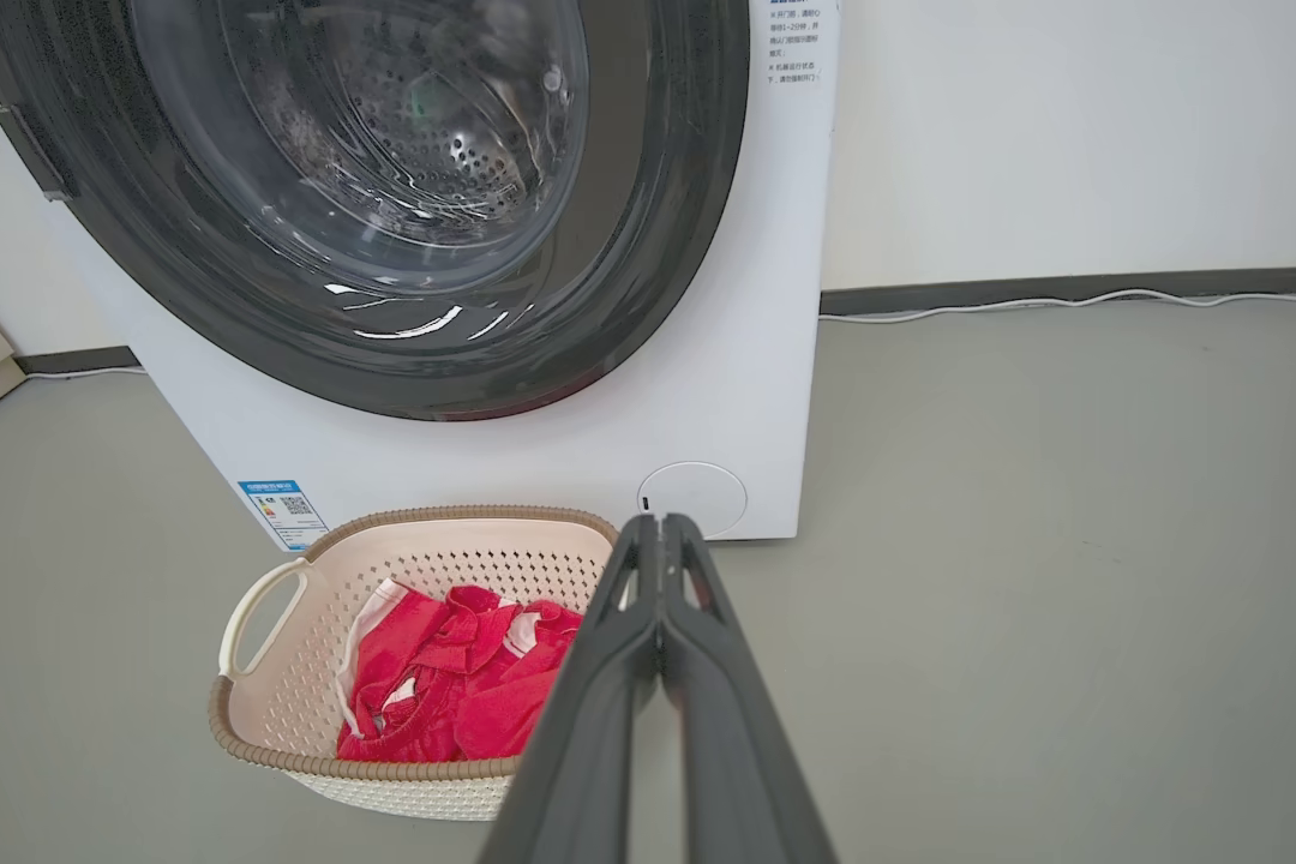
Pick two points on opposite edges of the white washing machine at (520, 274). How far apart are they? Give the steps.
True size ≈ 58.0 cm
Edges: (84, 274), (819, 274)
Apparent size = 819 − 84 = 735 px
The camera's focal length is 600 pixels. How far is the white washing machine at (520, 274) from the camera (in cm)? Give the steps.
Depth = focal length × true size ÷ apparent size = 600 × 58.0 ÷ 735 = 47.3 cm
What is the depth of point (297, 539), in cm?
66.8
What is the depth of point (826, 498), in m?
0.670
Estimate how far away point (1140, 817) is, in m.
0.391
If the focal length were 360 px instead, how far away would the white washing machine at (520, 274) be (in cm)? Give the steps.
Depth = focal length × true size ÷ apparent size = 360 × 58.0 ÷ 735 = 28.4 cm
